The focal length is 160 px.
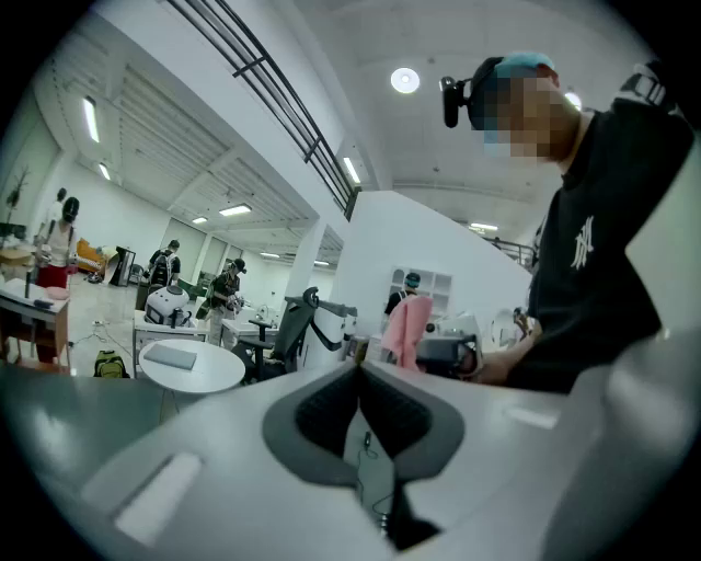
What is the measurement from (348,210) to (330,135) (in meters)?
1.737

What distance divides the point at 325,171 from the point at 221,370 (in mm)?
3232

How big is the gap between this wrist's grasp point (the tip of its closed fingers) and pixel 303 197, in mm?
2571

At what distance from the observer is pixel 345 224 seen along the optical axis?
3.489 meters

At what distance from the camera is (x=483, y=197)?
459.2cm

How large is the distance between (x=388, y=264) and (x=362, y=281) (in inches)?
22.28

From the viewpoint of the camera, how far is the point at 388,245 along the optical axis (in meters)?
3.068

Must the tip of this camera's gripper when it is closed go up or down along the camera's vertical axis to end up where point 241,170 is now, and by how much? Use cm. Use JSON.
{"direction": "up", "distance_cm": 179.2}

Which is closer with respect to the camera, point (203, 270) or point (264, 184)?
point (264, 184)

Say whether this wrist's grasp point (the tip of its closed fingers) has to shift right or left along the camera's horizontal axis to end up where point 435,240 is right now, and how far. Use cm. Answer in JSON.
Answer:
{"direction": "right", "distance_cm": 147.9}

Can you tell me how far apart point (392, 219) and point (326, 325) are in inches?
99.51

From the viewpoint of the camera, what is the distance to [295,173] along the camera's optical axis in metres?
1.966

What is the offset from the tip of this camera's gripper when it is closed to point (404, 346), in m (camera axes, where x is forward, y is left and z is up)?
(0.049, -0.044, -0.018)

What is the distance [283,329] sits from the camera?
1.780m

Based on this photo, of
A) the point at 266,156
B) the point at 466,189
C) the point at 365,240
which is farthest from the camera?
the point at 466,189

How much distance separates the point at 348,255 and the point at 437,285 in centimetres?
175.8

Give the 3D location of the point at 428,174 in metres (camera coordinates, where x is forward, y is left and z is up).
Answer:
(4.761, -2.496, 3.496)

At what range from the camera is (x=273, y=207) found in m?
3.216

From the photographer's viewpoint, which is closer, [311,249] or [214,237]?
[311,249]

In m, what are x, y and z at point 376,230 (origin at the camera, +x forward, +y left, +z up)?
(3.264, -0.435, 0.968)

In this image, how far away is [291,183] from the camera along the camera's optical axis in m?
1.957

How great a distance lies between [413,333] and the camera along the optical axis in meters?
0.160

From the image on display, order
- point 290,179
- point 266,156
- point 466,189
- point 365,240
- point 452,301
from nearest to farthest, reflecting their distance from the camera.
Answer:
1. point 266,156
2. point 290,179
3. point 452,301
4. point 365,240
5. point 466,189

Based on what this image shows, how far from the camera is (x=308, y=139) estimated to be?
83.76 inches

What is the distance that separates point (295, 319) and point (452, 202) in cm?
667.7

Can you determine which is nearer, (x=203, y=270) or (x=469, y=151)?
(x=469, y=151)

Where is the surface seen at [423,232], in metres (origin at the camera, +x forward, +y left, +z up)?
(2.946, -1.304, 0.862)
